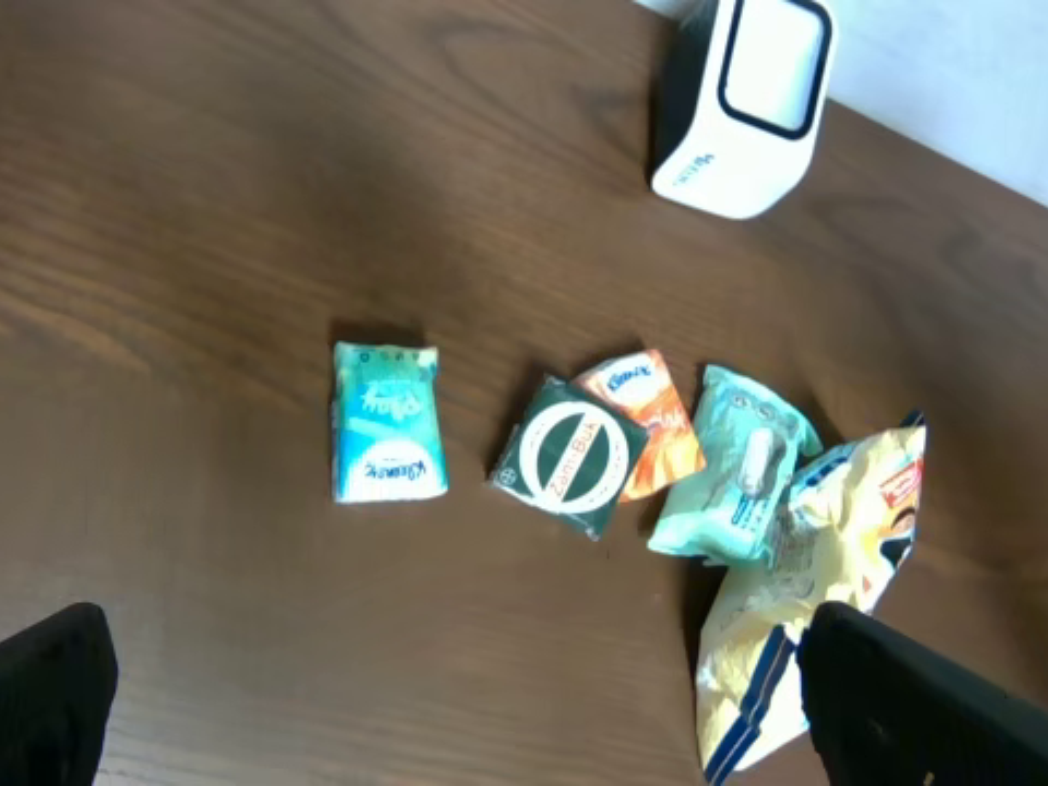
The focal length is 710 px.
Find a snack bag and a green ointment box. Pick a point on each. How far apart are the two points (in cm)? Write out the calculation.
Snack bag: at (632, 383), depth ≈ 38.7 cm
Green ointment box: at (564, 468), depth ≈ 35.5 cm
Gap across the image ≈ 6.0 cm
Depth gap = 38.7 - 35.5 = 3.2 cm
Total distance = sqrt(gap across the image^2 + depth gap^2) = sqrt(6.0^2 + 3.2^2) = 6.8 cm
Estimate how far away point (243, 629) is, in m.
0.319
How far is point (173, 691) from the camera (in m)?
0.304
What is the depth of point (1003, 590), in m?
0.490
